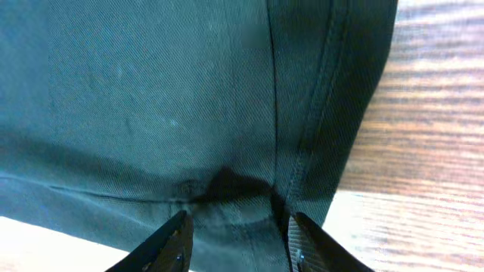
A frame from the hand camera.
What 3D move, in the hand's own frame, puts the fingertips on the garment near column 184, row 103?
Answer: Left by 0.024 m, up by 0.039 m, forward by 0.031 m.
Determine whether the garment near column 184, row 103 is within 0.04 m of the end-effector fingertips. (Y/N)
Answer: N.
